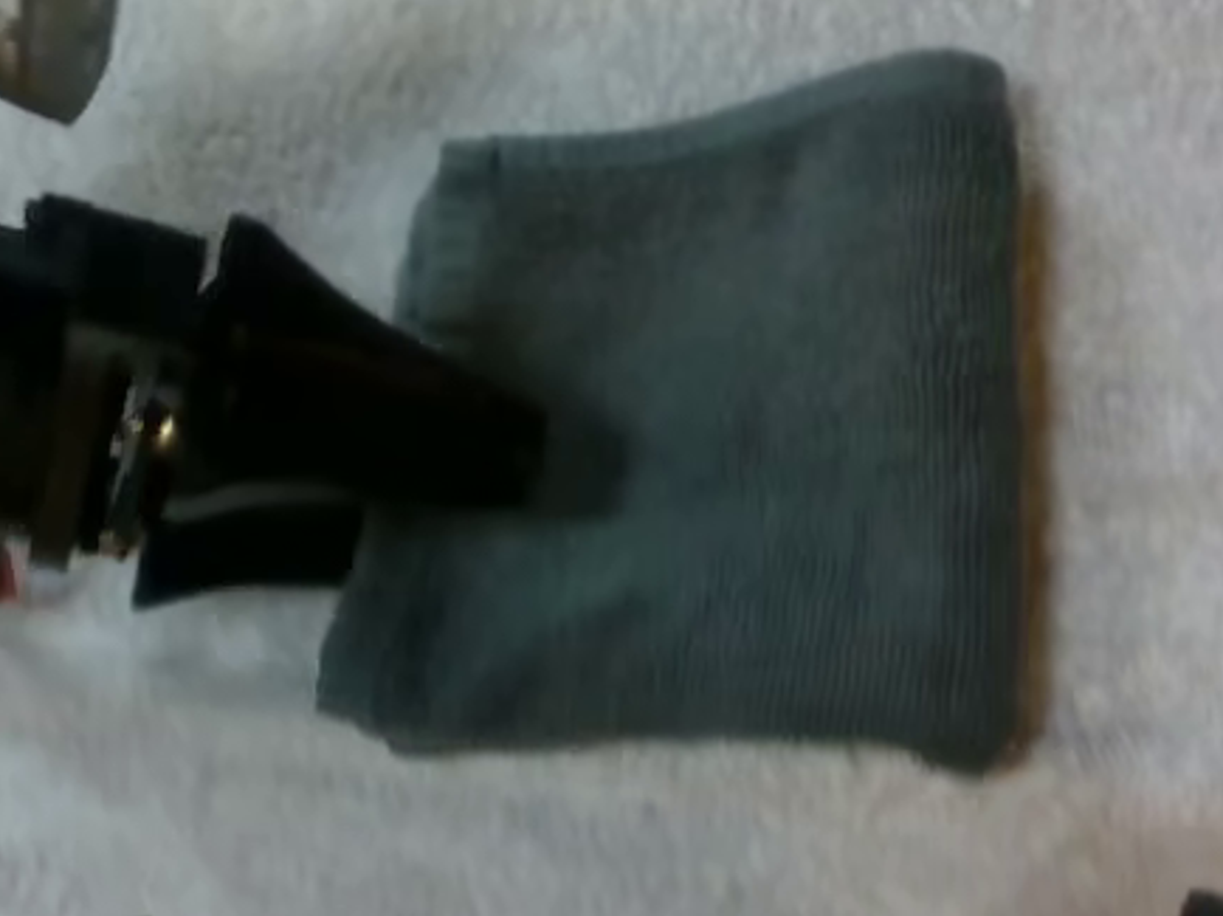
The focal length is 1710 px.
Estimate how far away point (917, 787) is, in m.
0.35
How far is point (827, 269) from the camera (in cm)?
37.8
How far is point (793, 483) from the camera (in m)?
0.38
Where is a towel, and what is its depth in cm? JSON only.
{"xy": [748, 302], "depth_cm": 38.8}
